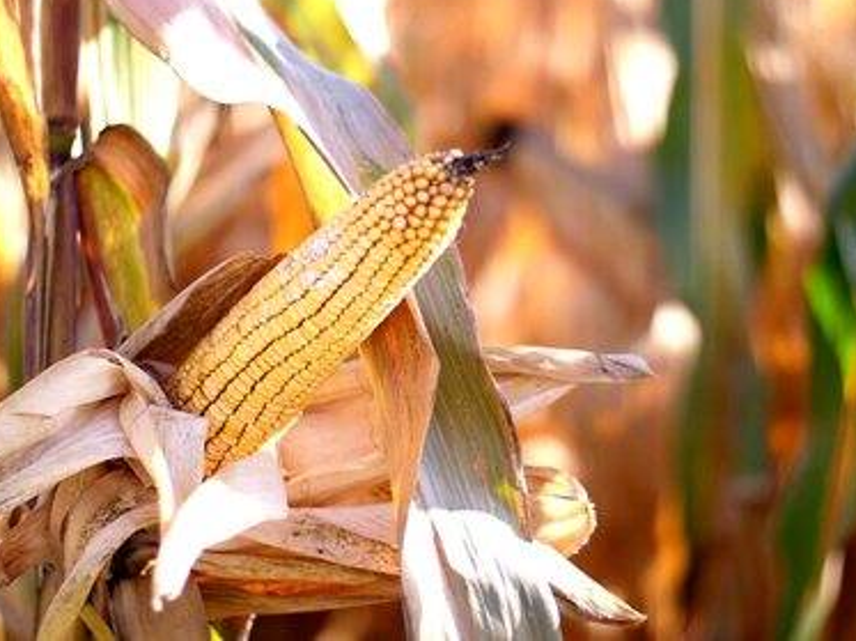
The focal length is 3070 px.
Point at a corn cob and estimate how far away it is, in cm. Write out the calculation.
Location: (322, 304)
Endpoints: (207, 472), (496, 150)
Size in the image = sqrt((496 - 207)^2 + (472 - 150)^2) = 433 px
True size: about 16.5 cm
Distance from the camera = focal length * true size / size in the image = 3070 * 16.5 / 433 = 117.0 cm
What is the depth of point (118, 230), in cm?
134.6
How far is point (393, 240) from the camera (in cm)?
113.9
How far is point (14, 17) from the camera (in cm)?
130.5
